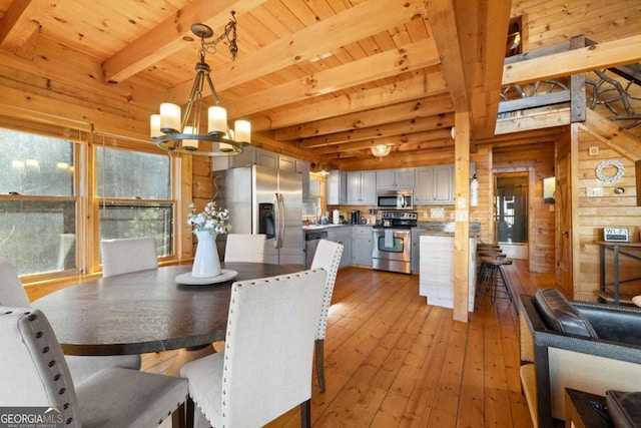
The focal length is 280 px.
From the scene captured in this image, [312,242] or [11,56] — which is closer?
[11,56]

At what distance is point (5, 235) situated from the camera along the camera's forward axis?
7.01ft

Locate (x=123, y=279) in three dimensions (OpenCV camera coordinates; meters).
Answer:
(-1.32, 0.44, 1.86)

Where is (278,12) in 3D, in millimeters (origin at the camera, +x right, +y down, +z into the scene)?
(-291, -1412, 1939)

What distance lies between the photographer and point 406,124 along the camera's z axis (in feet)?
13.8

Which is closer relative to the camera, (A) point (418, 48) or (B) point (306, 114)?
(A) point (418, 48)

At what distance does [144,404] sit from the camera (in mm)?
1045

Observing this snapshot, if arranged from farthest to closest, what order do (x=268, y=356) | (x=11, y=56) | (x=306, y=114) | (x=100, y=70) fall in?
(x=306, y=114) → (x=100, y=70) → (x=11, y=56) → (x=268, y=356)

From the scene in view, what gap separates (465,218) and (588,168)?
7.78 ft

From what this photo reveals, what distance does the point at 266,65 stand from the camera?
2.29 m

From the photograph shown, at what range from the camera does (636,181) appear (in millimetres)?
3246

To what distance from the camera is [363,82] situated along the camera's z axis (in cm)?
248

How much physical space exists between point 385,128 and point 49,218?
4.12 m

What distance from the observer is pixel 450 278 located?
139 inches

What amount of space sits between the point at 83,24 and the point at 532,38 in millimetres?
5902

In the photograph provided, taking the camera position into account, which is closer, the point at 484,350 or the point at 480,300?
the point at 484,350

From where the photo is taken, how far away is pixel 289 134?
14.9ft

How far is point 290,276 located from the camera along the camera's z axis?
106cm

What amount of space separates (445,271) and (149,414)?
3.39 m

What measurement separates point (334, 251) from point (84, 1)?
7.77ft

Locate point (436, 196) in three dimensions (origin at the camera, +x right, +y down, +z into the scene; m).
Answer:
(2.30, -0.34, 5.50)

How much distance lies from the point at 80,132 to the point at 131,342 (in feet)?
7.90

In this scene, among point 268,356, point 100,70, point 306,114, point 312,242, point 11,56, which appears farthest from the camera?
point 312,242
